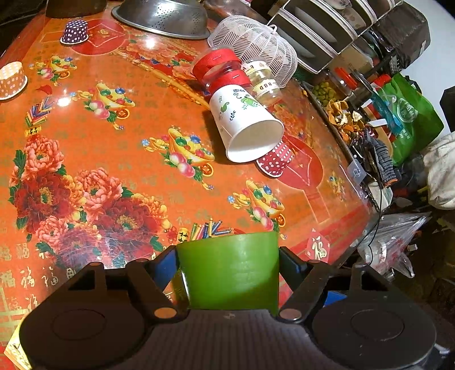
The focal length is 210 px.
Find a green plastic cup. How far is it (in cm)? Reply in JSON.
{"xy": [230, 273], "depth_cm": 11.5}
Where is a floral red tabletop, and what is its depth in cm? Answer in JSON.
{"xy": [114, 142], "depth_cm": 18.2}
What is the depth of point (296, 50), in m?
0.50
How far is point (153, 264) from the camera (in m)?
0.11
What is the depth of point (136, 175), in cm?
18.3
